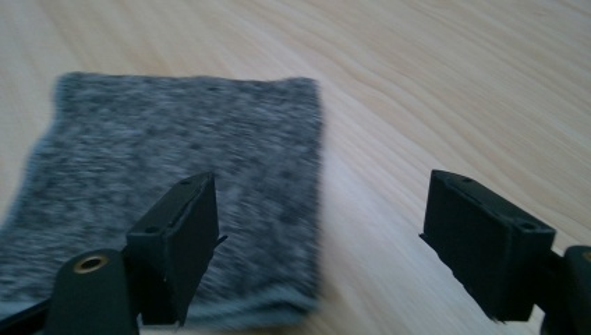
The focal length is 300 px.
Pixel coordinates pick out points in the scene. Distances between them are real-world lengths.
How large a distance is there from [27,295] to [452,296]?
0.19m

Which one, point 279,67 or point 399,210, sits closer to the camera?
point 399,210

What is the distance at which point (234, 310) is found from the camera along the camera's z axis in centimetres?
13.4

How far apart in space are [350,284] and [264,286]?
0.134ft

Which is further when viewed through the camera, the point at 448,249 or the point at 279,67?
the point at 279,67

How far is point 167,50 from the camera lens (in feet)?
0.73

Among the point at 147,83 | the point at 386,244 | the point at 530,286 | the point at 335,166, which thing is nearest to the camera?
the point at 530,286

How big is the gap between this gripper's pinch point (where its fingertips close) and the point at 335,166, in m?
0.07

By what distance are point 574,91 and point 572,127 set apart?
3.8 centimetres

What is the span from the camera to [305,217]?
0.16 metres

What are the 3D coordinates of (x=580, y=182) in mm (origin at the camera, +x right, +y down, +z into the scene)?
(169, 9, 178)

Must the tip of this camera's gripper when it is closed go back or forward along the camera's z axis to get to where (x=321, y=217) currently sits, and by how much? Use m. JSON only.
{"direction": "forward", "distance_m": 0.049}

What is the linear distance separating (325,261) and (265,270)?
0.03 metres

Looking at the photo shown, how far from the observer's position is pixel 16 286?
13.5cm

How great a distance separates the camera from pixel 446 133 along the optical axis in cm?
19.4

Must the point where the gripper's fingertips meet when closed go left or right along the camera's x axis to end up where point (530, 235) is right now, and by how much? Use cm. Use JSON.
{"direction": "right", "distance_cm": 4.0}

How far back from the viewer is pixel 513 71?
22.6cm

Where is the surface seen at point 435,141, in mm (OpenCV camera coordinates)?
(88, -16, 190)

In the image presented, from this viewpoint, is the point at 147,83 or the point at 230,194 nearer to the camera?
the point at 230,194

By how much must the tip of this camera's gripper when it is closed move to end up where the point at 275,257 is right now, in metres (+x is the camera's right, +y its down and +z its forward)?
(-0.018, 0.037, 0.035)

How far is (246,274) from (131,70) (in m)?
0.16

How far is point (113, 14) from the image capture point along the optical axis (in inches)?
9.44

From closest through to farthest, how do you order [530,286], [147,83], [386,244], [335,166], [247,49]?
[530,286] < [386,244] < [335,166] < [147,83] < [247,49]

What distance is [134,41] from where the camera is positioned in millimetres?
225

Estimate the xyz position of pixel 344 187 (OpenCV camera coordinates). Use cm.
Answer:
(2.8, 1.2, 17.0)

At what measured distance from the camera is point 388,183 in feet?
0.57

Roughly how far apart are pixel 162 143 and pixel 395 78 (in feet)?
0.53
